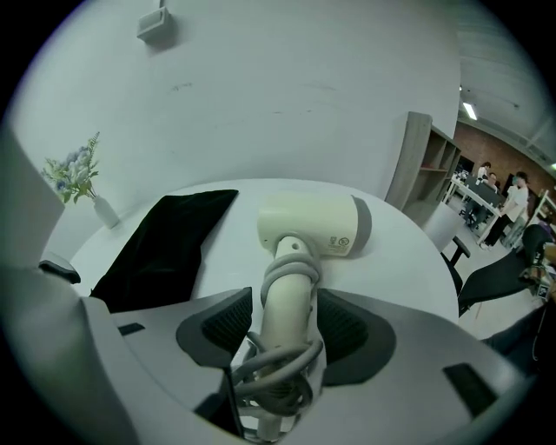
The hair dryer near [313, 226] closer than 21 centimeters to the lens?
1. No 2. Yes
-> 2
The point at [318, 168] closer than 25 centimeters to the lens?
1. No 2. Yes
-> 1
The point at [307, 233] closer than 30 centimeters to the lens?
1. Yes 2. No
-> 1
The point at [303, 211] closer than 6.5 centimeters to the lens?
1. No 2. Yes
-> 1
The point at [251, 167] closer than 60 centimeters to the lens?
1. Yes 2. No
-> 1
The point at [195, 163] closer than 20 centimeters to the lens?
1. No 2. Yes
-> 1
